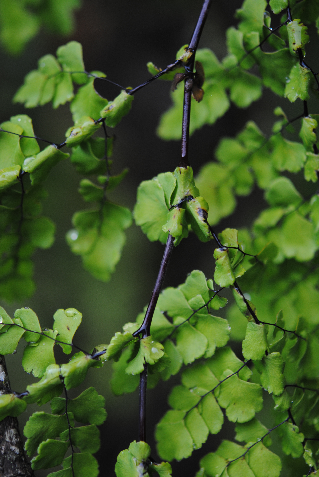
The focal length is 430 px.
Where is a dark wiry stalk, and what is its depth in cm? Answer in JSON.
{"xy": [143, 405], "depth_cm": 10.5}
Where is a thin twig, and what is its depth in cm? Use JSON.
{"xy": [47, 336], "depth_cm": 11.1}
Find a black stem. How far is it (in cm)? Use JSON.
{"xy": [156, 290], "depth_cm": 10.9}
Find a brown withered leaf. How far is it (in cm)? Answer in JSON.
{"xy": [198, 82], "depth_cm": 12.7}
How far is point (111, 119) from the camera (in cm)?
12.1
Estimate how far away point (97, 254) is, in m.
0.157
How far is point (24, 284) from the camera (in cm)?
15.4
